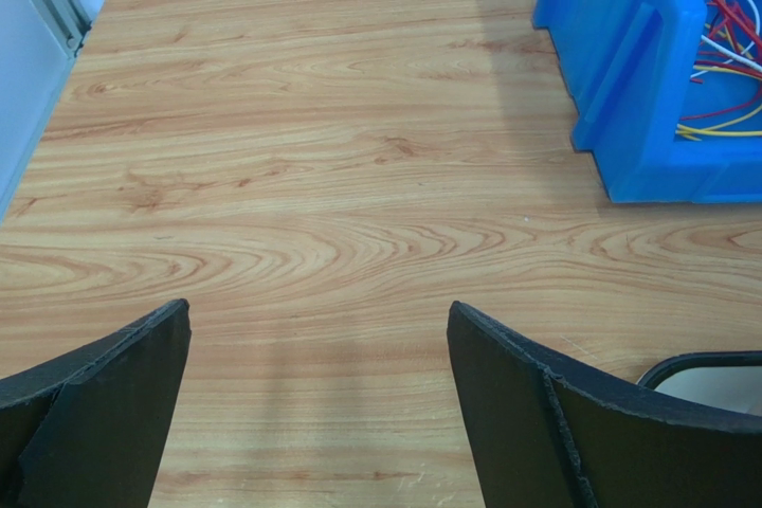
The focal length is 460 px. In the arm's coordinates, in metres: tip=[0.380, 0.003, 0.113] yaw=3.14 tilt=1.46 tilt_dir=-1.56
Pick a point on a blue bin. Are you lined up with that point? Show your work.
Blue bin: at (624, 39)
Spot straight below the gripper: (342, 403)
Offset right in the picture ≈ 0.158 m
Offset up in the picture ≈ 0.158 m
Picture right, in the arm's axes = (cos(yaw), sin(yaw)) = (cos(3.14), sin(3.14)) = (-1.000, 0.002)
Picture up, in the arm's axes = (-sin(yaw), cos(yaw)) = (-0.002, -1.000)
Move = offset right × picture right + offset up × picture up = 0.158 × (-1.000, 0.002) + 0.158 × (-0.002, -1.000) = (-0.158, -0.158) m
Target = tip + move = (0.380, 0.003) + (-0.158, -0.158) = (0.222, -0.155) m
Length of the move = √((-0.158)² + (-0.158)²) = 0.223 m
Lined up (within 0.02 m)? 0.223 ≥ 0.02, so no
